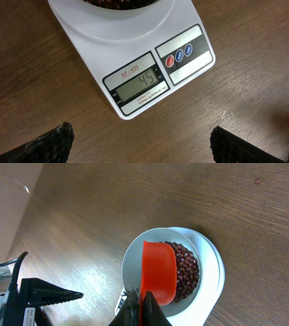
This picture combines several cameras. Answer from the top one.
the scale at column 97, row 47 ↔ pixel column 153, row 127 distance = 0.127 m
pixel column 184, row 106 ↔ the grey display at column 137, row 85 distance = 0.080 m
pixel column 143, row 152 ↔ pixel column 79, row 86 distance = 0.124 m
pixel column 110, row 152 ↔ pixel column 218, row 43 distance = 0.218 m
distance from camera to the grey display at column 137, row 85 = 0.180 m
farther item, the scale at column 97, row 47 vs pixel column 110, row 152 = pixel column 110, row 152
pixel column 184, row 106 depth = 0.211 m
